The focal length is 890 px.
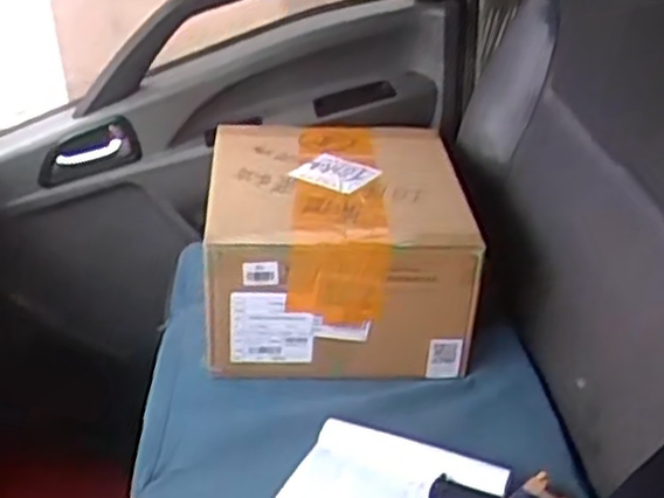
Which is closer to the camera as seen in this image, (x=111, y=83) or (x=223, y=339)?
(x=223, y=339)

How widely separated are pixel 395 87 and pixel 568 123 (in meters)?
0.374

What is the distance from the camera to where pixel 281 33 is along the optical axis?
1348mm

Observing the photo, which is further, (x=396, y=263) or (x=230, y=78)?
(x=230, y=78)

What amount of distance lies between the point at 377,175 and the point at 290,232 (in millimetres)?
170

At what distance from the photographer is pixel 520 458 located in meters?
0.981

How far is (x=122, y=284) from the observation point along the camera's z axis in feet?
4.831

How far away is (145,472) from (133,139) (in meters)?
0.579

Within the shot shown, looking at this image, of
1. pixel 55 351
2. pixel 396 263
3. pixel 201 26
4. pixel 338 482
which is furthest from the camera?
pixel 55 351

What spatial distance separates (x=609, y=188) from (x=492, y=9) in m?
0.418

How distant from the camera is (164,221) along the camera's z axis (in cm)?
144.0

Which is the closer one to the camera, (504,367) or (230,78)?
(504,367)

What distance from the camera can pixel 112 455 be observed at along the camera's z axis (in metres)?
1.574

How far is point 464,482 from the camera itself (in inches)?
36.56

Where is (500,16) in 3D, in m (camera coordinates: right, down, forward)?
(0.252, -0.346, 1.333)

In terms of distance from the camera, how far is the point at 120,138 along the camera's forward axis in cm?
135.4

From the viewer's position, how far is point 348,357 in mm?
1100

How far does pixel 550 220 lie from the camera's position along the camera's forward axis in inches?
42.29

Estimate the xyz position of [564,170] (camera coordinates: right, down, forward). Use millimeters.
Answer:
(280, -95, 1078)

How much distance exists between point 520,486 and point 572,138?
42.4 cm

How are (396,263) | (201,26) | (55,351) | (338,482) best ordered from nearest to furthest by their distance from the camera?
(338,482) < (396,263) < (201,26) < (55,351)

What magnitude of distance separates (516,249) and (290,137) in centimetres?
37.3

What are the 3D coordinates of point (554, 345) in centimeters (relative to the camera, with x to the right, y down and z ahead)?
(26.2, 11.3, 105.1)
